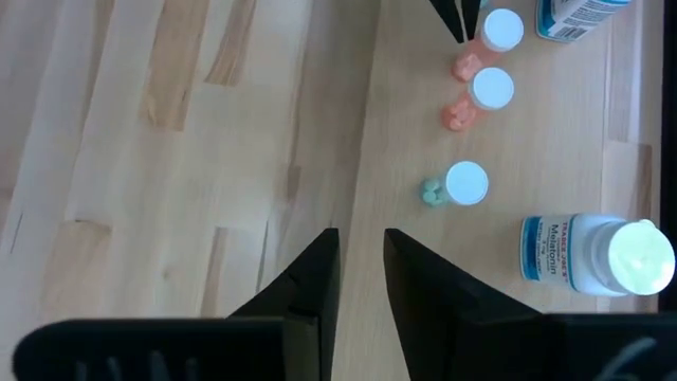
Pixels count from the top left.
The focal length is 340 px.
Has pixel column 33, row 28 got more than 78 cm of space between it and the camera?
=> No
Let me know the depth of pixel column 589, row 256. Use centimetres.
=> 19.2 cm
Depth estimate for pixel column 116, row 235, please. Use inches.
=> 11.7 in
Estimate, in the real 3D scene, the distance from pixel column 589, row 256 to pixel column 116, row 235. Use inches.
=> 13.7 in
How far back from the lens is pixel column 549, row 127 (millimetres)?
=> 278 mm
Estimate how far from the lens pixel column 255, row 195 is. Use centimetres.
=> 30.7 cm
